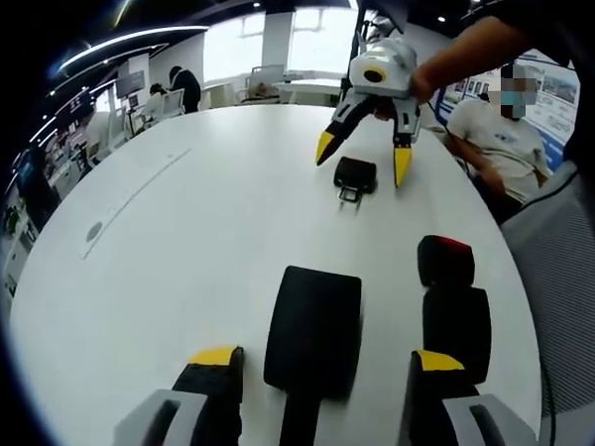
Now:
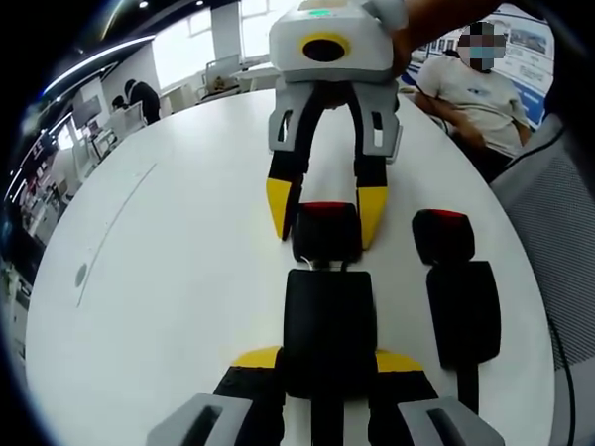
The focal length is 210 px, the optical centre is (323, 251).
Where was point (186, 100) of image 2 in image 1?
[227, 99]
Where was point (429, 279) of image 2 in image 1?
[426, 300]
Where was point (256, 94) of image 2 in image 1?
[295, 108]
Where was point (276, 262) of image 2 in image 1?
[284, 257]
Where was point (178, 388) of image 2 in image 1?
[162, 352]
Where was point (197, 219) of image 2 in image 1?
[220, 207]
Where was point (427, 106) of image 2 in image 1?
[454, 147]
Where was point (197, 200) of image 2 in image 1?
[223, 190]
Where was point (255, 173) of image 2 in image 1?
[281, 178]
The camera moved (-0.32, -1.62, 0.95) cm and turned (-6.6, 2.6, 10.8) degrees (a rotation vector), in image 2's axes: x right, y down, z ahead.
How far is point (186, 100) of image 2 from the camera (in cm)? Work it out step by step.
Match in image 1: (227, 99)
Lens distortion: too large to triangulate
Depth ≈ 237.1 cm
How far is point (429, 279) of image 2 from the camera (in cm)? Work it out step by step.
Match in image 1: (426, 300)
Lens distortion: too large to triangulate
Depth ≈ 14.0 cm
